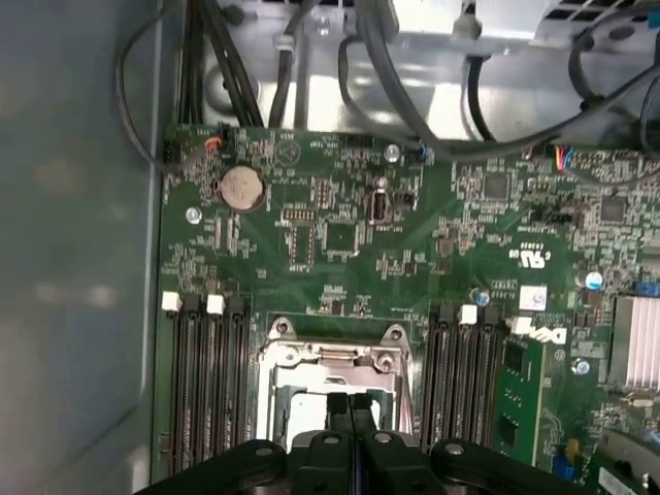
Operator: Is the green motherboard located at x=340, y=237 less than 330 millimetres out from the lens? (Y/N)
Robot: Y
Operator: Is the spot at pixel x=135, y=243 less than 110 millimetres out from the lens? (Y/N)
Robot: N
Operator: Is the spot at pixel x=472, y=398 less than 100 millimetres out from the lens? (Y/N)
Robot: N
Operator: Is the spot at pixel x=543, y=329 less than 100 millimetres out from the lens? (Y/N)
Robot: N
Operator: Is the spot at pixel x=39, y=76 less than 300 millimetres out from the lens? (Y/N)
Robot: Y
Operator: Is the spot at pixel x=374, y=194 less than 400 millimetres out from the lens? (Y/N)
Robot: Y
